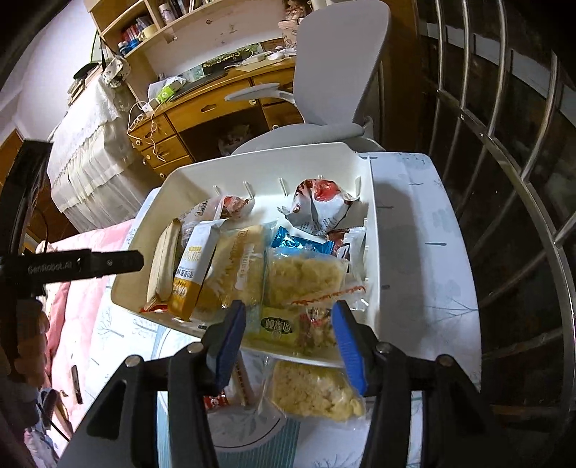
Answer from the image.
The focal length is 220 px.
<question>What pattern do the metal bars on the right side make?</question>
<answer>Curved and straight bars crossing</answer>
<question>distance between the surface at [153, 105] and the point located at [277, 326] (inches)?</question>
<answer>around 57 inches</answer>
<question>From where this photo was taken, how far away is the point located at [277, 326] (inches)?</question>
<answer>around 8 inches</answer>
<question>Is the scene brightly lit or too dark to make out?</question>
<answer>Brightly lit</answer>
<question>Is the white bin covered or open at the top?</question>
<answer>Open at the top</answer>
